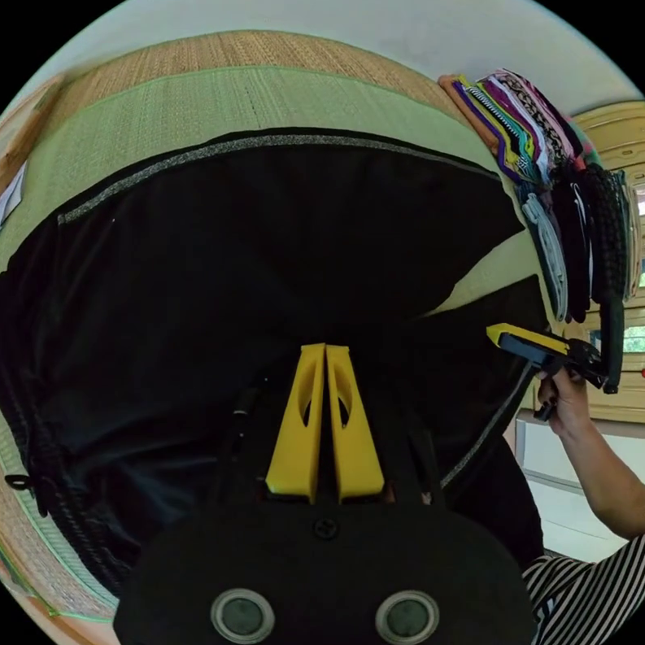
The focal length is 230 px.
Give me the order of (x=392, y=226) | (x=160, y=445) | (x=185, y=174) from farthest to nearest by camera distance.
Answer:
(x=392, y=226) → (x=185, y=174) → (x=160, y=445)

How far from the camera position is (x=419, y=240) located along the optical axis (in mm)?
324

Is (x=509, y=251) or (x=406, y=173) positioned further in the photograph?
(x=509, y=251)

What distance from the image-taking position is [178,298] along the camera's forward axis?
19.0 cm

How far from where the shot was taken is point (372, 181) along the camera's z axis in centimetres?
30.8

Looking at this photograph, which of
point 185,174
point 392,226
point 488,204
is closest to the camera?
point 185,174

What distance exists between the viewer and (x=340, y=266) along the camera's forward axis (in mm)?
257

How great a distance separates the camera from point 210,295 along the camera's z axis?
0.200m

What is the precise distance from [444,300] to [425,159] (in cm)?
31.2

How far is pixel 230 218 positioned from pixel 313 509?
0.826ft

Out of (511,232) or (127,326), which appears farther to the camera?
(511,232)

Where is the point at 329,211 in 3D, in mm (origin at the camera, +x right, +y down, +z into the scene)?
(8, -135, 265)

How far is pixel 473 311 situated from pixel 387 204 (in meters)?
0.226

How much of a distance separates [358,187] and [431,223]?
0.472ft

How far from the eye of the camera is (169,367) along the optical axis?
175mm

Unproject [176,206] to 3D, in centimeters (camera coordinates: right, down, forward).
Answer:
(-15.2, -12.7, 19.9)

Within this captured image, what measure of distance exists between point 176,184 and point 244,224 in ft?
0.330

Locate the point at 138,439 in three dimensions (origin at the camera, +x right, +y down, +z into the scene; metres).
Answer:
(-0.167, 0.098, 0.148)

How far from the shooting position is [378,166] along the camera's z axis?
0.321m

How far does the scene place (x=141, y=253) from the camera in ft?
0.597

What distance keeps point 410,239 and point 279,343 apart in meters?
0.245

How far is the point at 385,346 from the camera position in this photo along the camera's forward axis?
0.814 ft

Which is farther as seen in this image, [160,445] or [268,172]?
[268,172]
